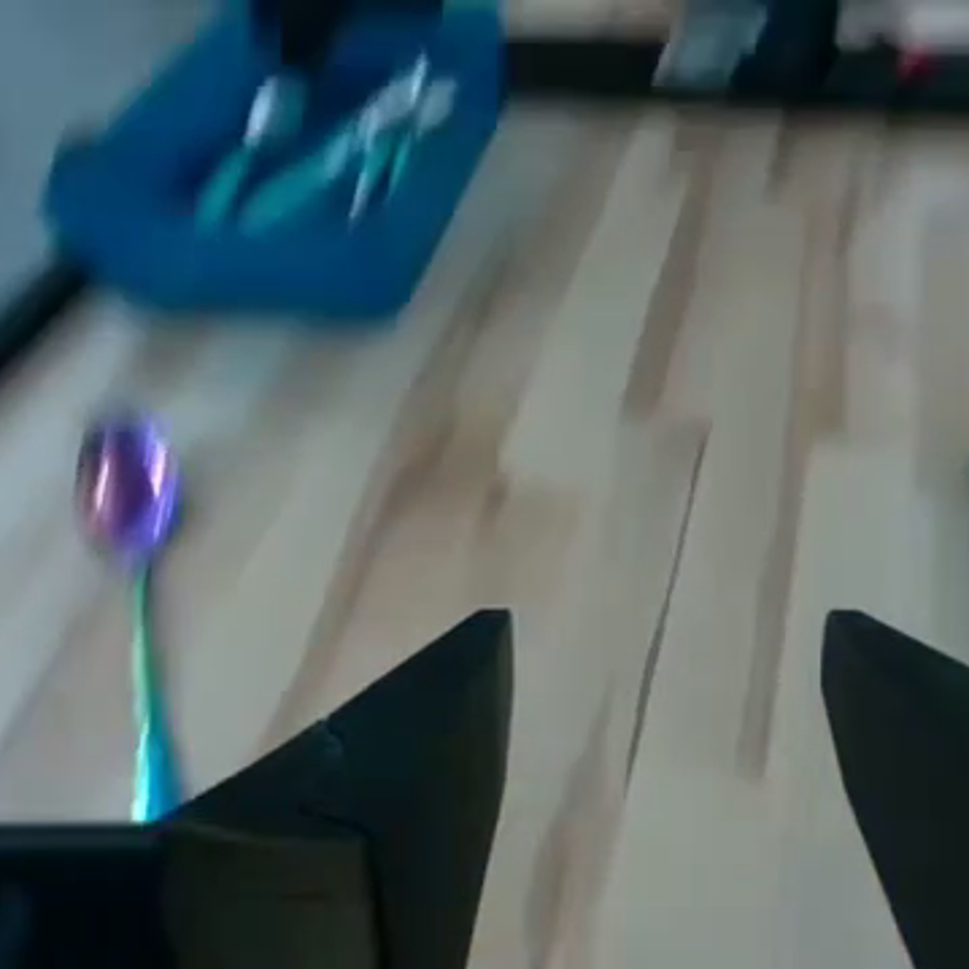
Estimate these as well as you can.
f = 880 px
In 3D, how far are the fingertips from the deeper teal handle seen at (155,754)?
10.6 inches

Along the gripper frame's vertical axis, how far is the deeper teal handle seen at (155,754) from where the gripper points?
down: 5.4 inches

